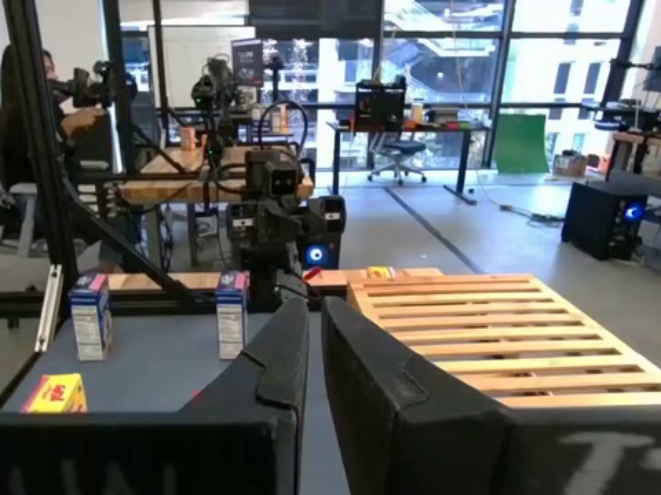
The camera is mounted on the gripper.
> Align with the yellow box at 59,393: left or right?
left
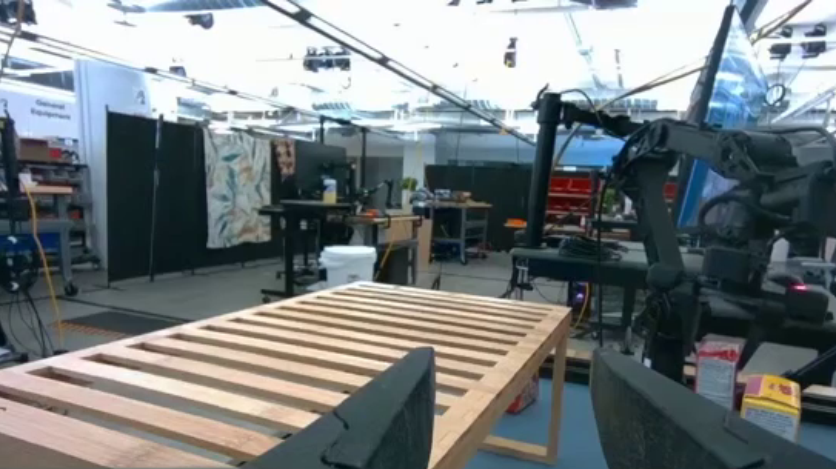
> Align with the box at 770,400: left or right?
right
